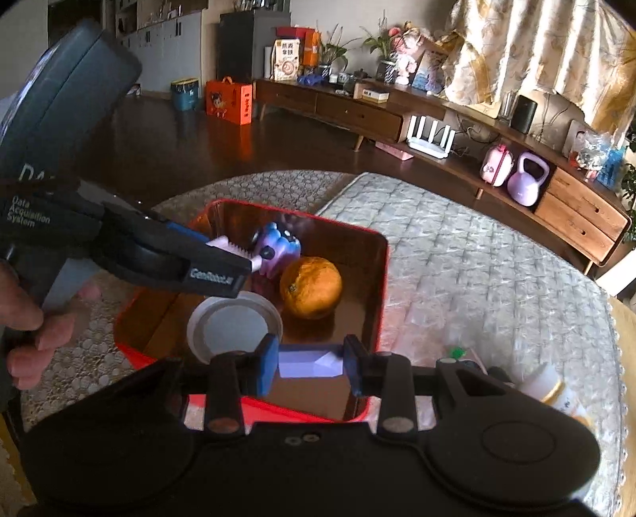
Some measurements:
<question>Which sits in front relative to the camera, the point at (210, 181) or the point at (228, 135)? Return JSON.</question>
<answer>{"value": "point at (210, 181)"}</answer>
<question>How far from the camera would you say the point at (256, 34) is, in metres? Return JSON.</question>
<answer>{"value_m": 1.56}</answer>
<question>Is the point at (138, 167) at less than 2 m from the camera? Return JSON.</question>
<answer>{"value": true}</answer>
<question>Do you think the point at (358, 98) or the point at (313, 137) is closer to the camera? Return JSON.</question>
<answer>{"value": "point at (358, 98)"}</answer>
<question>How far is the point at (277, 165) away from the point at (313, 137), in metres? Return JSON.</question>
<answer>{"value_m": 0.48}</answer>
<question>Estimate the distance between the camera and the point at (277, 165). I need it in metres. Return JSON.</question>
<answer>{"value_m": 1.55}</answer>
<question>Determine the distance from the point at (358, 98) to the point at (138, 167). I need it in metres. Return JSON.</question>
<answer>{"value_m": 1.39}</answer>
